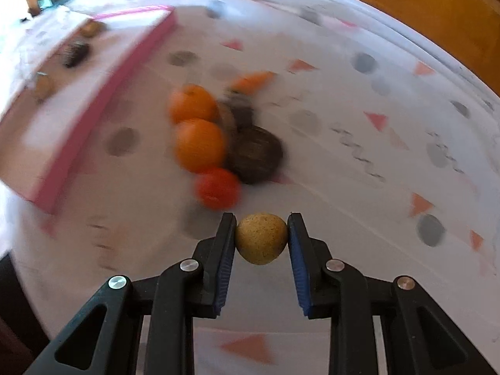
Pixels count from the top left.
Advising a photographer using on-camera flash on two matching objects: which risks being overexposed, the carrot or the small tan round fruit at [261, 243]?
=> the small tan round fruit
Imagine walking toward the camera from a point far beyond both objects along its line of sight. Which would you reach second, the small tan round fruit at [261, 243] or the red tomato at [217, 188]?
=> the small tan round fruit
